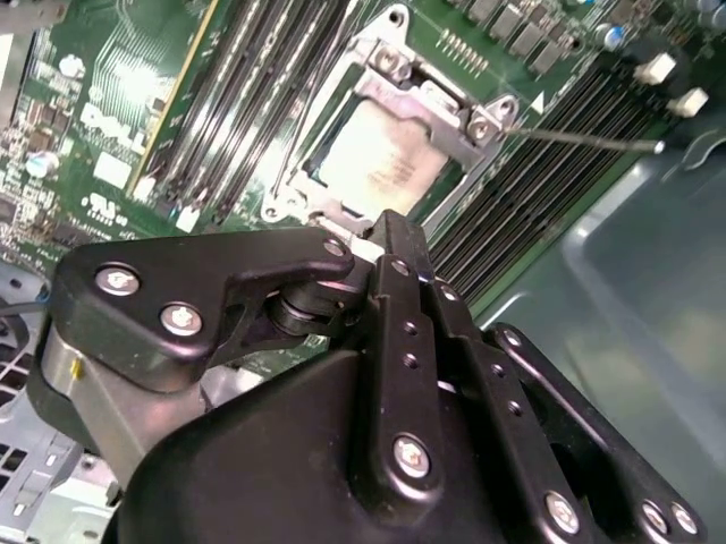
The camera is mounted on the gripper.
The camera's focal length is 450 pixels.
Q1. Determine whether the cpu @ (x=380, y=159) is positioned farther from the camera than the thin metal lever @ (x=590, y=139). Yes or no?
A1. Yes

Q2. Determine whether the surface at (x=84, y=334) is positioned farther from the camera than the surface at (x=568, y=98). Yes or no?
A2. No

Q3. Determine whether the surface at (x=579, y=203) is positioned farther from the camera than the surface at (x=482, y=484). Yes or no?
A3. Yes

Q4. Determine whether the surface at (x=421, y=404) is positioned farther from the camera than the surface at (x=361, y=82). Yes or no?
A4. No

Q5. How far does the surface at (x=532, y=90) lie from the point of view of this shot? Use cm.
A5. 18.1 cm

Q6. Based on this photo, what's the distance between the thin metal lever @ (x=590, y=139) and the cpu @ (x=380, y=159)? Use cm.
A6. 8.0 cm

Q7. how far is the surface at (x=361, y=82) from the surface at (x=84, y=334) in real life
Use cm.
A7. 14.0 cm

Q8. Calculate the distance from the surface at (x=579, y=203) to the surface at (x=568, y=98). Use cm.
A8. 5.1 cm

